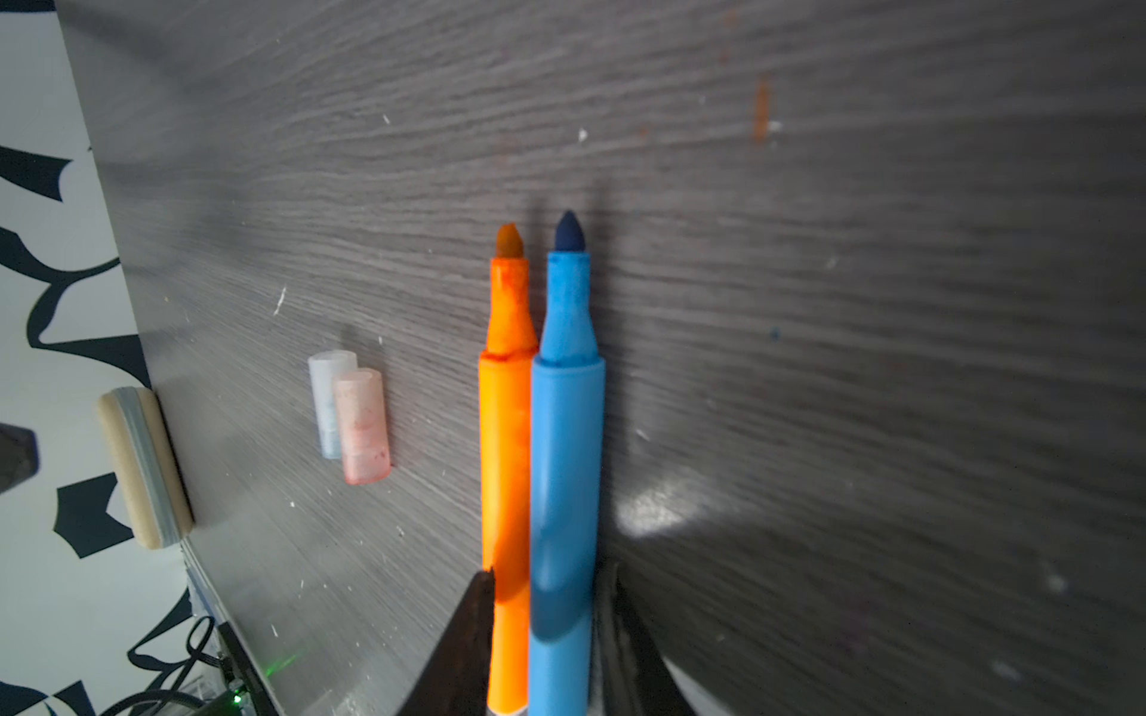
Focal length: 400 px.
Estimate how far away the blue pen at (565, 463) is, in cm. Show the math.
Real size ~ 1.4 cm
Opposite edges: (531, 463), (600, 465)
Apparent size = sqrt((600 - 531)**2 + (465 - 463)**2) = 69 px
Depth = focal length * real size / apparent size = 400 * 1.4 / 69 = 8.1 cm
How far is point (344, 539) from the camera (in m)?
0.193
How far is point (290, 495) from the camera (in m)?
0.229
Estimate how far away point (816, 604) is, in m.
0.068
